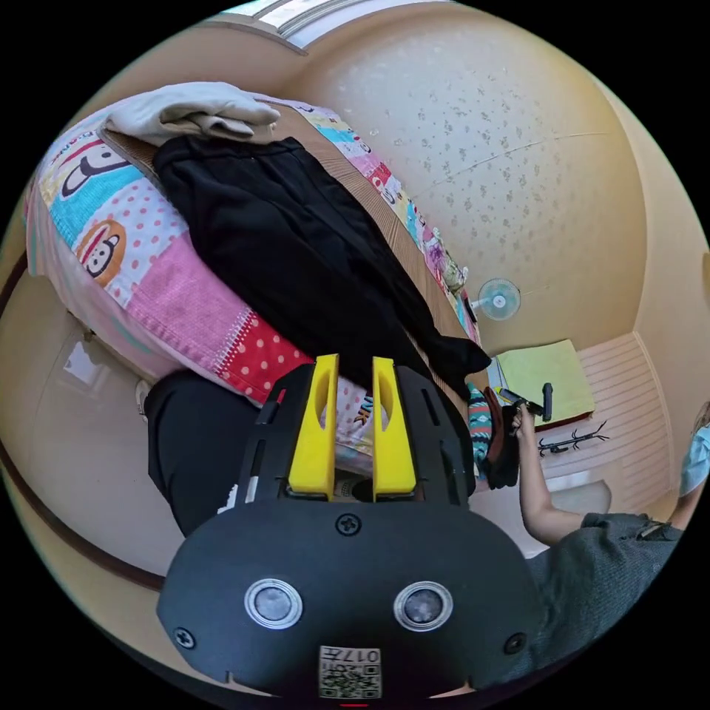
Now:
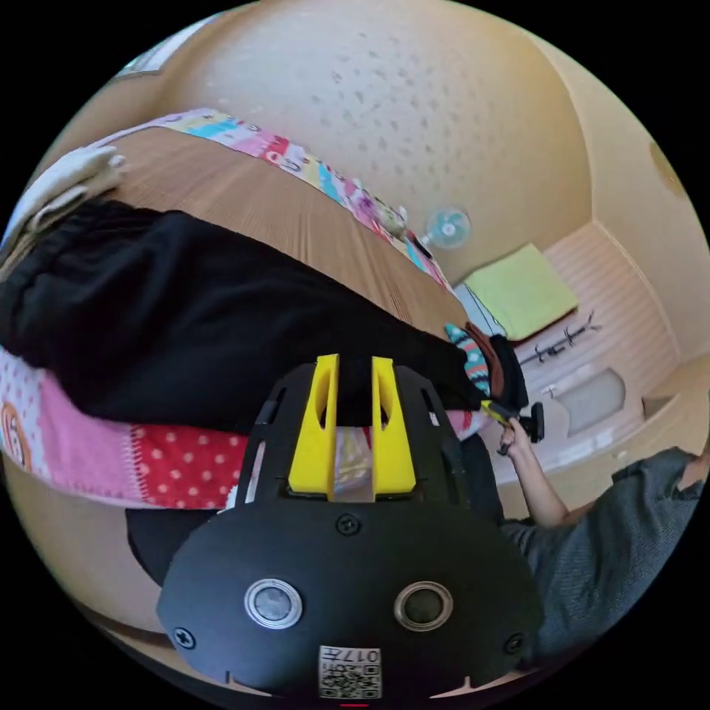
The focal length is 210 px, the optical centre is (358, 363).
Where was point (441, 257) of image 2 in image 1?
[484, 325]
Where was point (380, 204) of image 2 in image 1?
[448, 258]
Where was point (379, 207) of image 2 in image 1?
[446, 260]
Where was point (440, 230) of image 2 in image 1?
[491, 299]
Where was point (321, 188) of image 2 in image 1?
[406, 225]
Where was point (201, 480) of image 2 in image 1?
[261, 387]
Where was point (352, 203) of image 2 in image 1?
[425, 249]
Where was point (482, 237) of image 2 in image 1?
[527, 319]
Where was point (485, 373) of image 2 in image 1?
[488, 435]
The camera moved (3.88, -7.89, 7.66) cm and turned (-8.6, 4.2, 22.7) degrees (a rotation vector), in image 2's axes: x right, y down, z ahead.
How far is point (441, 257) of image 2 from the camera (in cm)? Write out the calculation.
In image 1: (484, 325)
Lens distortion: too large to triangulate
Depth by eye ≈ 212.7 cm
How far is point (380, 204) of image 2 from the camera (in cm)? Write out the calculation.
In image 1: (448, 258)
Lens distortion: too large to triangulate
Depth by eye ≈ 116.7 cm
